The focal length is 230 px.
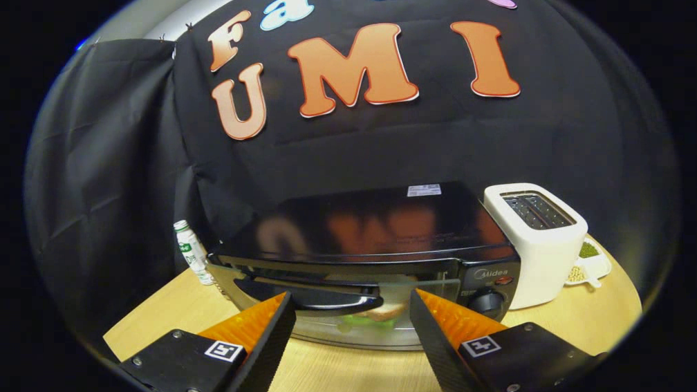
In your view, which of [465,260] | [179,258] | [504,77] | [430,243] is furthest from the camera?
[179,258]

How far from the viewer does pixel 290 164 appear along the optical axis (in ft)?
2.34

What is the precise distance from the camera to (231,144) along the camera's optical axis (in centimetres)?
76.8

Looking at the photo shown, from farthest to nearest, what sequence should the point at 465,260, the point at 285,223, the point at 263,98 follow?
the point at 263,98, the point at 285,223, the point at 465,260

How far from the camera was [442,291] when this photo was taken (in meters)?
0.15

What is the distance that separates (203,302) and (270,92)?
726 mm

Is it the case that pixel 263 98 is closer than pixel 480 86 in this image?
No

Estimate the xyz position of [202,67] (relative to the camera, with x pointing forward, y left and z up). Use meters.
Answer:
(0.700, 0.658, 0.678)

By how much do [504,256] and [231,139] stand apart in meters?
0.89

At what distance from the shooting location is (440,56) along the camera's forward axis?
1.523 feet

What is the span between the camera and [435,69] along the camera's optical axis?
0.48m

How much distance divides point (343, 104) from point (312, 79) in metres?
0.14

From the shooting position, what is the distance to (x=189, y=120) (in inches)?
31.43

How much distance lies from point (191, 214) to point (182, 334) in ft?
3.41

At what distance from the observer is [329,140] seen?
647mm

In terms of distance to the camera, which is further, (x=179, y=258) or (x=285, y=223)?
(x=179, y=258)

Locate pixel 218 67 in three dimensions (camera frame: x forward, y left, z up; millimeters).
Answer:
(677, 538, 621)

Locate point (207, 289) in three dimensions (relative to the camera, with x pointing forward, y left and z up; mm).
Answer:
(427, 342, -256)

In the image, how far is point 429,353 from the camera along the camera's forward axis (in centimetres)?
8.4

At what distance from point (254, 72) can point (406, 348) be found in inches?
36.51

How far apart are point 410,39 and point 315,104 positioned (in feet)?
1.20

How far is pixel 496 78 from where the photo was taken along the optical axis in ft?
1.43

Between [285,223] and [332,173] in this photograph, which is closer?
[285,223]
